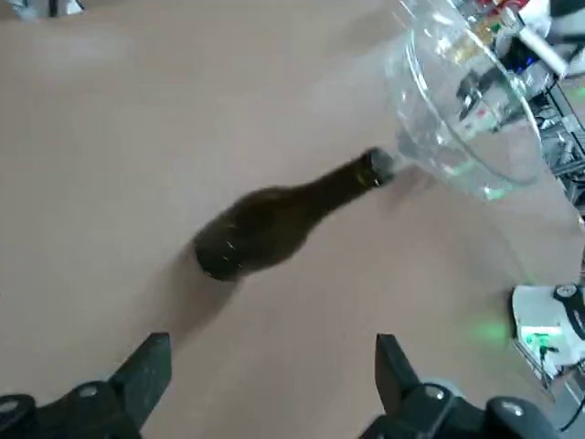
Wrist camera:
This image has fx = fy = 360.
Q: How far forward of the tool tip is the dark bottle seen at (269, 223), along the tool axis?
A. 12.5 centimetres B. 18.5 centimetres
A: B
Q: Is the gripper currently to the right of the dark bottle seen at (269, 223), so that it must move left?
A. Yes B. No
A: A
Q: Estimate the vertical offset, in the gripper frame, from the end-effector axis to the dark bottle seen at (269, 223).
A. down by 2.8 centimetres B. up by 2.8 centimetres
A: B
